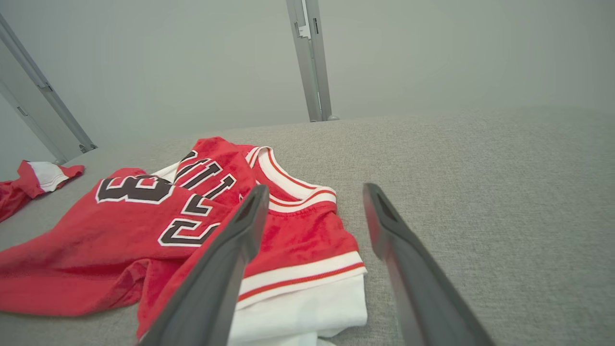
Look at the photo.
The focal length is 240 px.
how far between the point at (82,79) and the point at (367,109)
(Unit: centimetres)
95.7

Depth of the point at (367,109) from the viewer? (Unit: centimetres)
67.3

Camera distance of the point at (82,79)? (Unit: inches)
30.6

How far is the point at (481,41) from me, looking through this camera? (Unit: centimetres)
51.5

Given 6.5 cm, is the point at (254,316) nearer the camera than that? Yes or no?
No

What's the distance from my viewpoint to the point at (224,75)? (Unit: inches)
27.0

